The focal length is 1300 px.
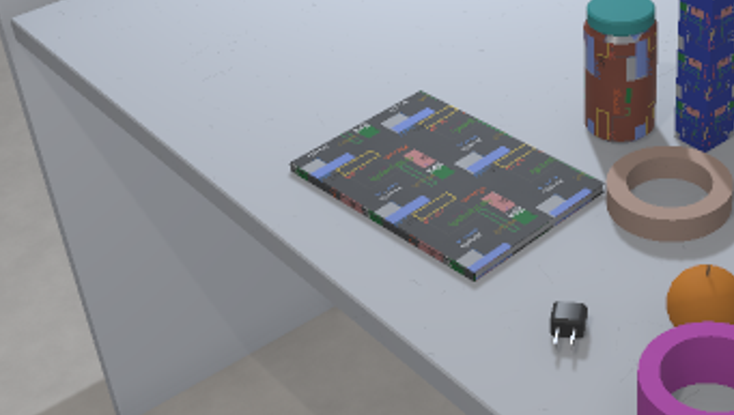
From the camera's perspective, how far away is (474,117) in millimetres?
1280

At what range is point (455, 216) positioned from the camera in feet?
3.734

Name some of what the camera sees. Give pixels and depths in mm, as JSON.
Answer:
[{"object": "book", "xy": [448, 183], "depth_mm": 1178}]

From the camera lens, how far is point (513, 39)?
1.395m

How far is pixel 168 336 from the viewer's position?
1900 mm

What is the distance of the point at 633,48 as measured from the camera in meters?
1.150

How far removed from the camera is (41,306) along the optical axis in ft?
7.080

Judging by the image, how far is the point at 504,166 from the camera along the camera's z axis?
119.0cm
